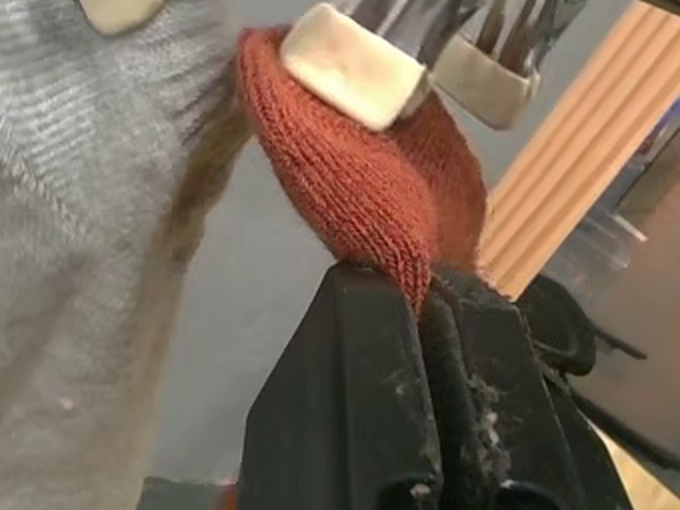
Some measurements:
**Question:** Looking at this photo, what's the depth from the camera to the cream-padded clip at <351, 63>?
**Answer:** 3.8 in

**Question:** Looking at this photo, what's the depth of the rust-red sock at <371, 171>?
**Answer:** 3.7 in

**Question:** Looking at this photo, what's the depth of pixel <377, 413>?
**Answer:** 2.6 in

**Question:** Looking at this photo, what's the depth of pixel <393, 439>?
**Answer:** 2.5 in

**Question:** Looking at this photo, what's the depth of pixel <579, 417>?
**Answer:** 3.0 in

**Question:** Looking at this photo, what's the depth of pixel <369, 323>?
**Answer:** 3.0 in

